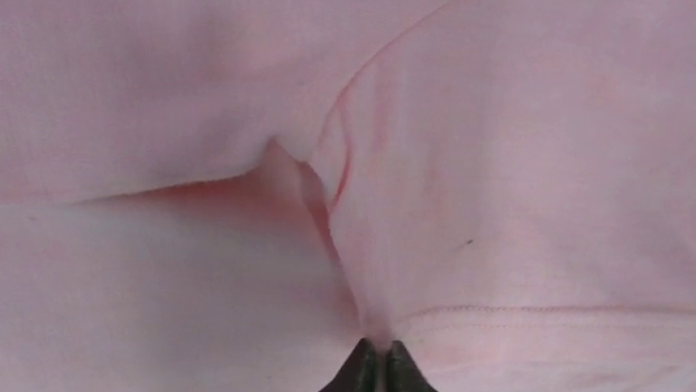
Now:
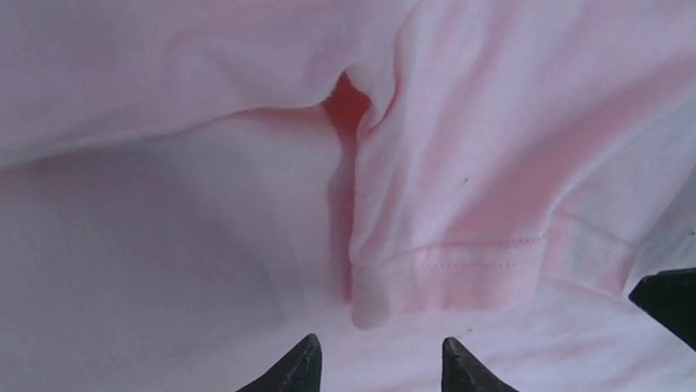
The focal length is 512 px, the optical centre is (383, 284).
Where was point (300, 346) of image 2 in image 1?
on the gripper
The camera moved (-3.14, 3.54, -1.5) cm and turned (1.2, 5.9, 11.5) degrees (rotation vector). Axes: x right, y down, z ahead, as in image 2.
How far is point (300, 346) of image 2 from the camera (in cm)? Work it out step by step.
Same point in image 1: it moves with the camera, so can't triangulate
Depth by eye ≈ 13.8 cm
